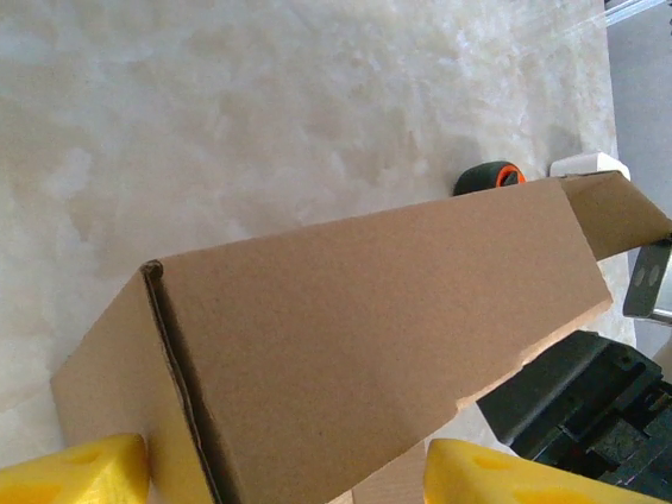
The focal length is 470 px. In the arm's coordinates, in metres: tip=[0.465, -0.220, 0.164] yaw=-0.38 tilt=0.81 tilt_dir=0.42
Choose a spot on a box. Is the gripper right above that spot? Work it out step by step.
Box: pixel (276, 365)
Where the gripper would land: (287, 459)
Error right in the image ≈ -0.010 m
Error up in the image ≈ 0.020 m
Image right, in the arm's axes = (cos(yaw), sin(yaw)) = (cos(-0.38), sin(-0.38)) = (0.929, -0.371)
Image up, in the arm's axes = (-sin(yaw), cos(yaw)) = (0.371, 0.929)
Move = error right × image right + error up × image up = -0.010 × (0.929, -0.371) + 0.020 × (0.371, 0.929) = (-0.002, 0.022) m
Target = tip + move = (0.465, -0.220) + (-0.002, 0.022) = (0.463, -0.198) m
Length of the move = √((-0.002)² + 0.022²) = 0.022 m
Lined up (within 0.02 m)? 0.022 ≥ 0.02, so no
